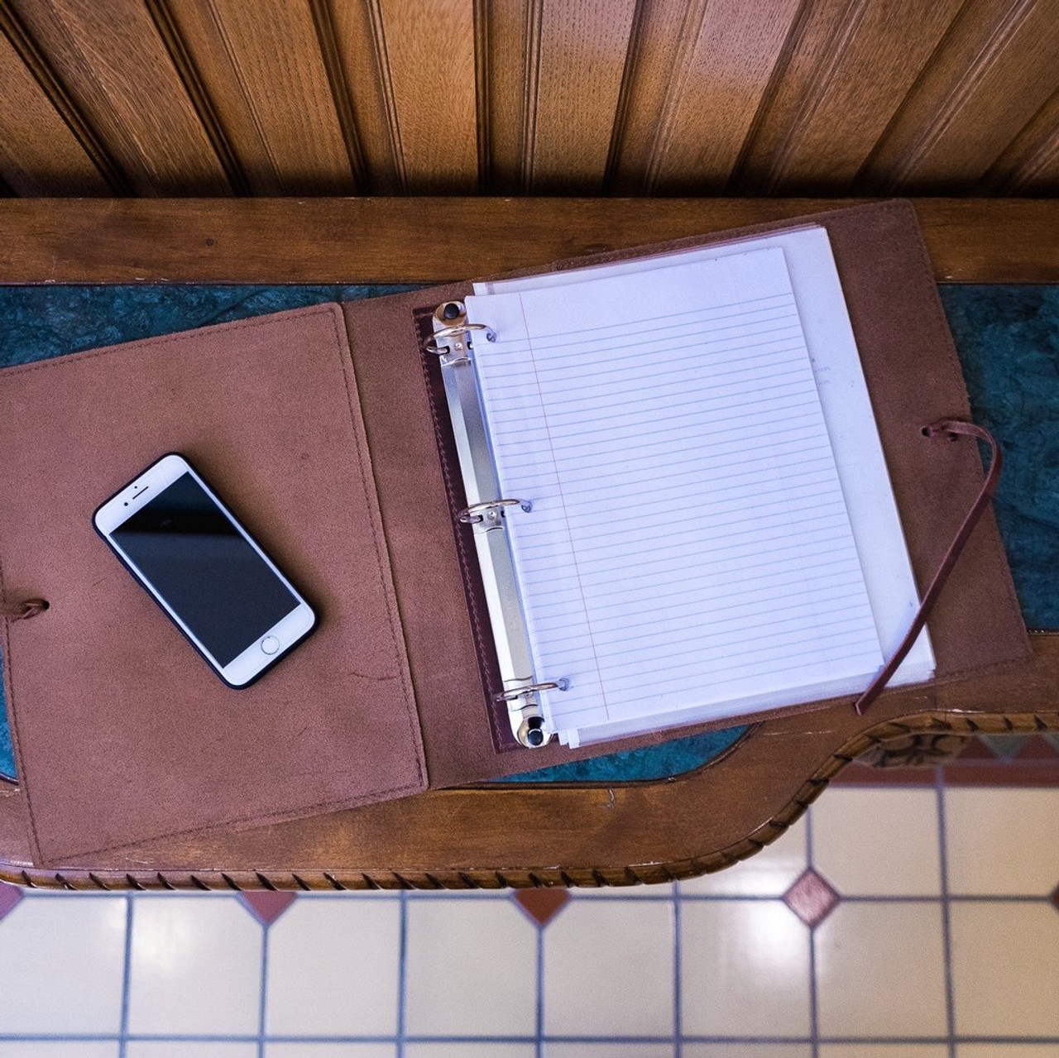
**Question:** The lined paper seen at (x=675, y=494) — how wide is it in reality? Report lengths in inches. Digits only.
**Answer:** 7.7

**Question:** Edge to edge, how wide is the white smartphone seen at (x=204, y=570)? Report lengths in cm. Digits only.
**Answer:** 6.7

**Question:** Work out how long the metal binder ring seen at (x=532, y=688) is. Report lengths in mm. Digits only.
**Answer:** 44

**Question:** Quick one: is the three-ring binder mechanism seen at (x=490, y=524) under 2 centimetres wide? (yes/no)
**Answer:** No

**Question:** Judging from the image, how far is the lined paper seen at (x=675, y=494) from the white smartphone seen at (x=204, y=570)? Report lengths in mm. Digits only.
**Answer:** 282

